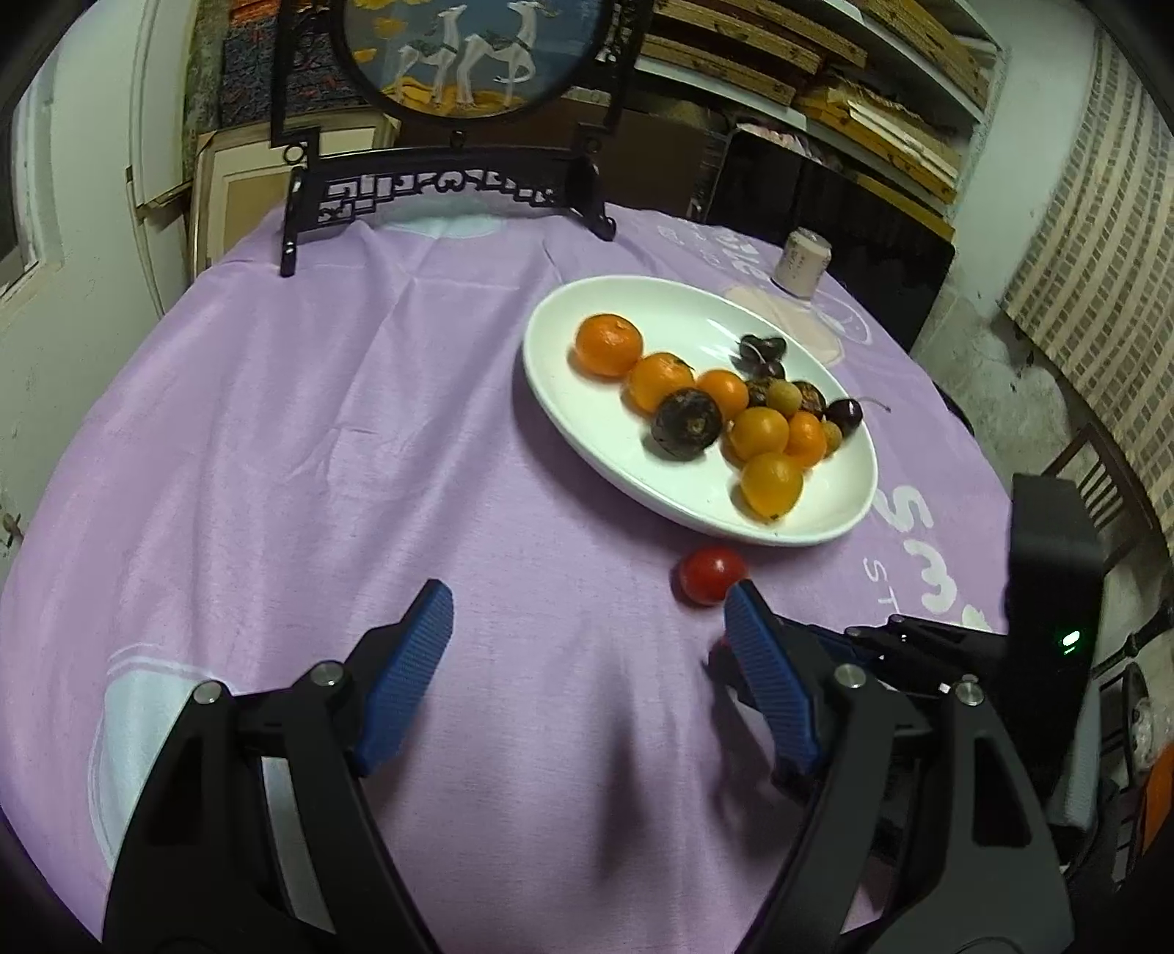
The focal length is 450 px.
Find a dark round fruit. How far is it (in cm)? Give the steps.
Position in the image: (687, 424)
Opposite edges: (660, 446), (712, 399)
Span in pixels = sqrt((712 - 660)**2 + (446 - 399)**2) = 70 px
Actual span ~ 4.0 cm
Distance from the camera = focal length * actual span / span in pixels = 450 * 4.0 / 70 = 25.7 cm
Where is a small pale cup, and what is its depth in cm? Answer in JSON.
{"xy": [802, 263], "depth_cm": 50.7}
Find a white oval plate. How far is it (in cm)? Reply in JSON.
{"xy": [588, 412], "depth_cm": 26.6}
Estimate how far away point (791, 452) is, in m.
0.267
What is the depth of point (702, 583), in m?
0.195
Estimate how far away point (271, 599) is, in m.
0.151
